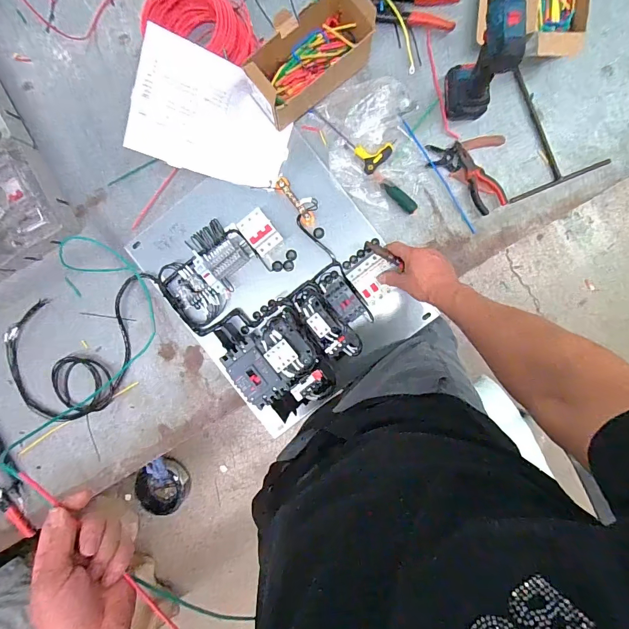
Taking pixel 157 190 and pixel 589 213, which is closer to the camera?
pixel 157 190

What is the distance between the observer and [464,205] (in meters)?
0.731

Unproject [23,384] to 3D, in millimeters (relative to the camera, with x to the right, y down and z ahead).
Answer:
(-633, 152, 817)

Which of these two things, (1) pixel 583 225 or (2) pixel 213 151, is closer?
(2) pixel 213 151

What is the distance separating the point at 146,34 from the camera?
645 mm

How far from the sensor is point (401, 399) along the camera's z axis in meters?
0.512

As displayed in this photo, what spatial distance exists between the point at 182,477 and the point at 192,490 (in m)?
0.063

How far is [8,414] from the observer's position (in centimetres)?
81.2

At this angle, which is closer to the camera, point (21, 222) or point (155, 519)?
point (21, 222)

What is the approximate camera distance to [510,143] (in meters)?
0.723

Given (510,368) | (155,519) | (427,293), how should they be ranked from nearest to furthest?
(510,368) < (427,293) < (155,519)

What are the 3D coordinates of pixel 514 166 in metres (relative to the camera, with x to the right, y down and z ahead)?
(0.386, -0.287, 0.726)

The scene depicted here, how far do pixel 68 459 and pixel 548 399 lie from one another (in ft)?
2.905

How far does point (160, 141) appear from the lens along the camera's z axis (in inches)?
27.81

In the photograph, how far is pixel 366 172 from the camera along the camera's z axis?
28.59 inches

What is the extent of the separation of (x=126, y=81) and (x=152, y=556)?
5.012 ft

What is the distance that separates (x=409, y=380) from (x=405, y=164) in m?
0.425

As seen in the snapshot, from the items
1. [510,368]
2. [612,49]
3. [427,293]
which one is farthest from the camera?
[612,49]

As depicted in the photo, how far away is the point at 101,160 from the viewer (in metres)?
0.787

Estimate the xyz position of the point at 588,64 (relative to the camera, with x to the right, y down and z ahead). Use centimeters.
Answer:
(50.5, -46.0, 69.2)

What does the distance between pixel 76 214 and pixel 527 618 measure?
0.936 m

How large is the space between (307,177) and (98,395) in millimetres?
622

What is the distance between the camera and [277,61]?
0.708m
